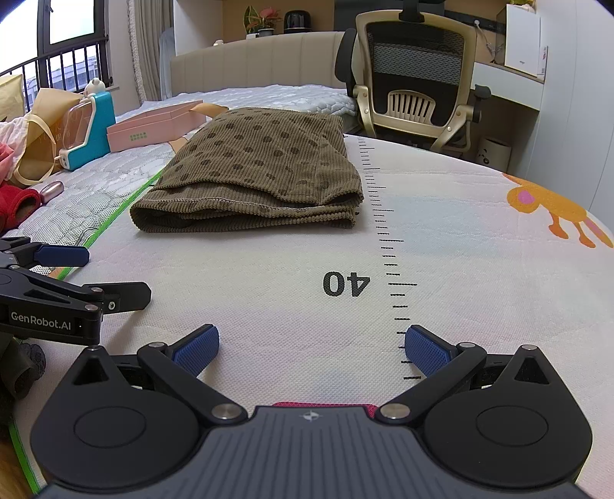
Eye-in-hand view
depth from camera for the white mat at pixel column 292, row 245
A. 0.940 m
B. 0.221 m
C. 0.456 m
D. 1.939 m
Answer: B
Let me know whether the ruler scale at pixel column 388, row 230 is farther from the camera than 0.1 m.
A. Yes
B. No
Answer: A
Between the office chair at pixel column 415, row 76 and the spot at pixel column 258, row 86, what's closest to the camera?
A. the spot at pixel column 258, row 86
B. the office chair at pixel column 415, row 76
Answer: B
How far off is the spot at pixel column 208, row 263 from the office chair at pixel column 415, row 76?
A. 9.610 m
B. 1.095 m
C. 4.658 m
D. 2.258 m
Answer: B
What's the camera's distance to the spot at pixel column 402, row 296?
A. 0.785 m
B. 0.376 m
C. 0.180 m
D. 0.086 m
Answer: C
